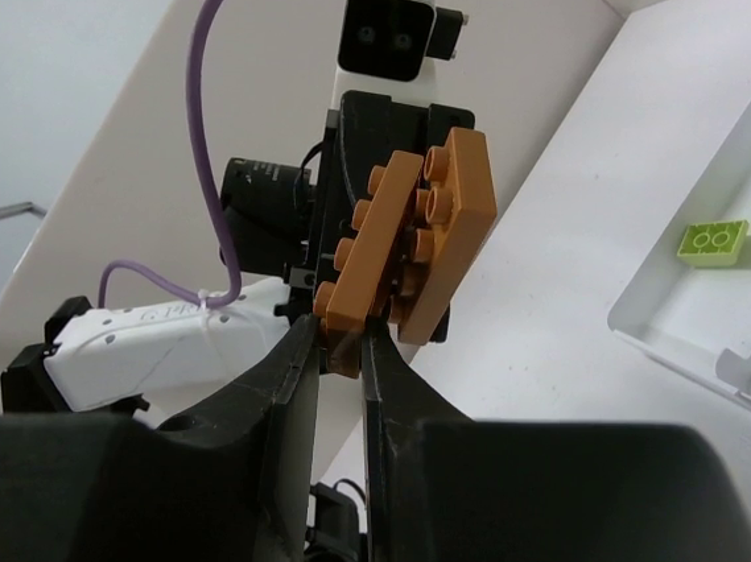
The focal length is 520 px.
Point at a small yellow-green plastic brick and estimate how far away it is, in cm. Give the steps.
Position in the image: (709, 244)
Opposite edges: (681, 244), (742, 244)
Span in pixels = 742 - 681 = 61 px
True span ≈ 4.7 cm
Distance from the camera = focal length × true span / span in pixels = 520 × 4.7 / 61 = 40.1 cm
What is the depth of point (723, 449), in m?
0.352
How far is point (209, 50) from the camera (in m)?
0.678
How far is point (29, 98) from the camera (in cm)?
163.7
